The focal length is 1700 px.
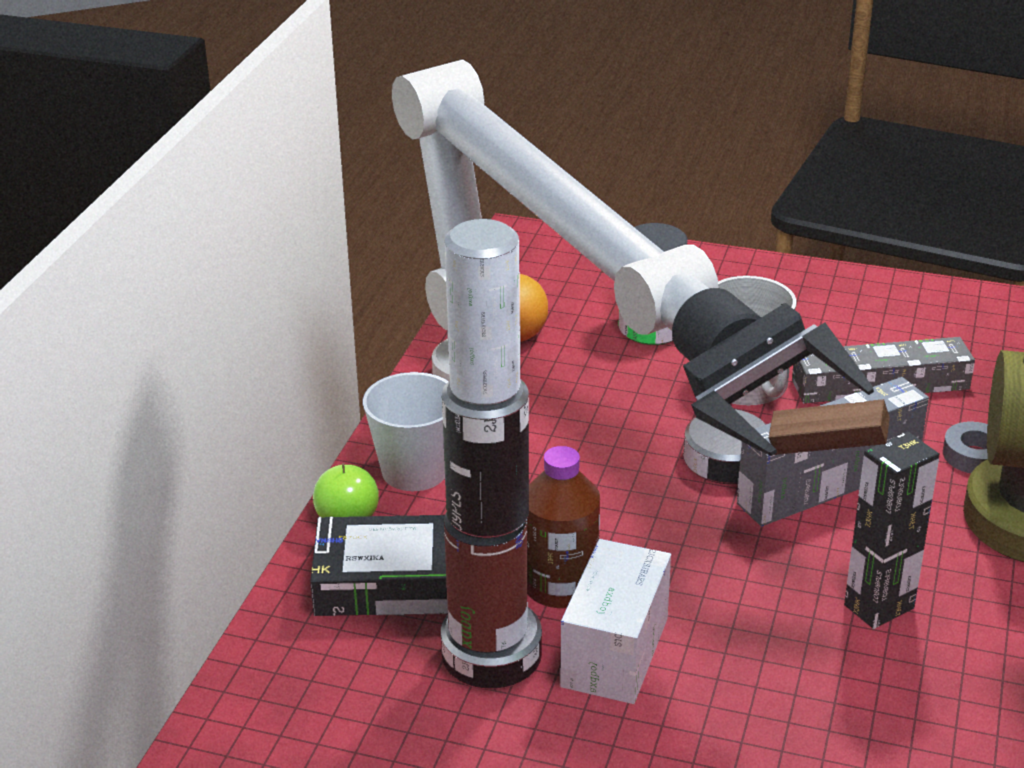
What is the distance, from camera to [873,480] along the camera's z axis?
140.6cm

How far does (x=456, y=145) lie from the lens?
162.5cm

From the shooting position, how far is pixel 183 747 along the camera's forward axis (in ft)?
4.49

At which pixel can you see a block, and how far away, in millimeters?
(829, 427), 1264 millimeters

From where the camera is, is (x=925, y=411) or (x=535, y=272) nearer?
(x=925, y=411)

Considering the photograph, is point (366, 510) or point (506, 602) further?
point (366, 510)

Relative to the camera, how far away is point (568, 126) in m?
4.05

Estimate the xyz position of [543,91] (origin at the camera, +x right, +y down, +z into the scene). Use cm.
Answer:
(7.8, -72.3, 421.0)

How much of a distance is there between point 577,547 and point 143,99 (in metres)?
1.43

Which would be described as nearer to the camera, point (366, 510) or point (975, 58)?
point (366, 510)

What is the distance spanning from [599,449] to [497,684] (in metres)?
0.35

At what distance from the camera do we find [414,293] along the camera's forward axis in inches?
134.84

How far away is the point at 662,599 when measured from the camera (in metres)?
1.44

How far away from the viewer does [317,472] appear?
87.91 inches

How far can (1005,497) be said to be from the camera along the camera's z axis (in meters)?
1.56

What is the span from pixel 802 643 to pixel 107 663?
717mm

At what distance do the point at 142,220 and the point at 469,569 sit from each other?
1.771ft

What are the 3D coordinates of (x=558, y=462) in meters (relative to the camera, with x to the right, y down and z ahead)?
(0.039, 0.066, 1.442)
